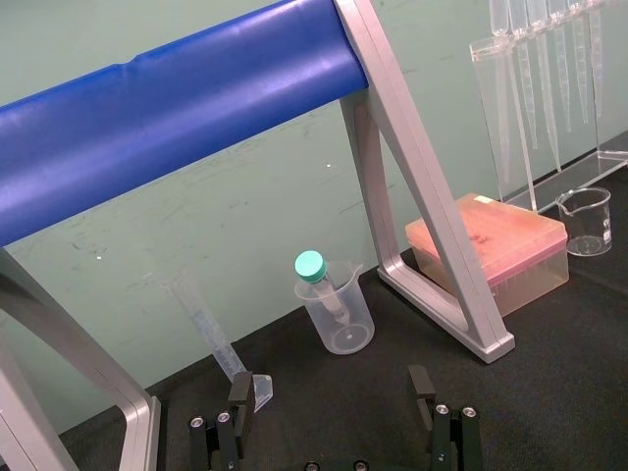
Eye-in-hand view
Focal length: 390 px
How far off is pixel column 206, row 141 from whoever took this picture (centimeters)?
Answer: 23.9
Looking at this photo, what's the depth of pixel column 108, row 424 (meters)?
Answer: 0.401
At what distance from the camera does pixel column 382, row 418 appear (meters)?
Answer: 0.277
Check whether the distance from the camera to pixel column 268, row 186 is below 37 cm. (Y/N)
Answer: N
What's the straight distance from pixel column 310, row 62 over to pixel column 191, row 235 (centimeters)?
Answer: 48.3
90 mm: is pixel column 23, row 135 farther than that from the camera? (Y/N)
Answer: Y
